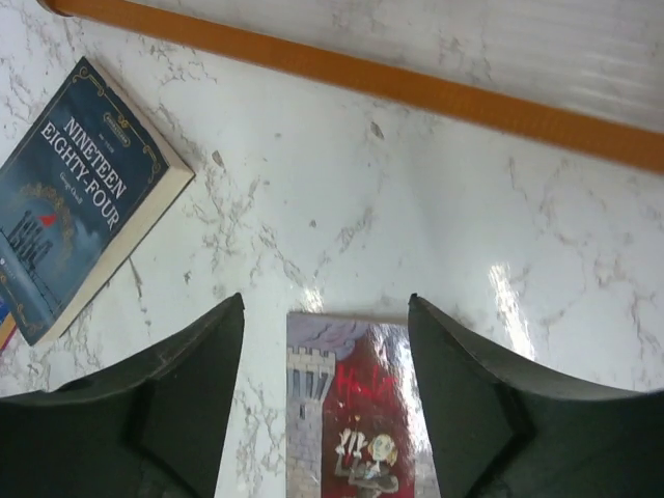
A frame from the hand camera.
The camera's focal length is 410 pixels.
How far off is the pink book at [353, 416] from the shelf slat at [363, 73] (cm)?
I get 23.8 cm.
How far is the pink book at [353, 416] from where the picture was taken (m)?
I'd say 0.293 m.
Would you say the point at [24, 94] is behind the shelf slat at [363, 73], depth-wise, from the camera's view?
yes
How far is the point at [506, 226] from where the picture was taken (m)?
Depth: 0.264 m.
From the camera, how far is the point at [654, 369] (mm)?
Roughly 243 mm.
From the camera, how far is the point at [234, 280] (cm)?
Estimated at 32.3 cm.
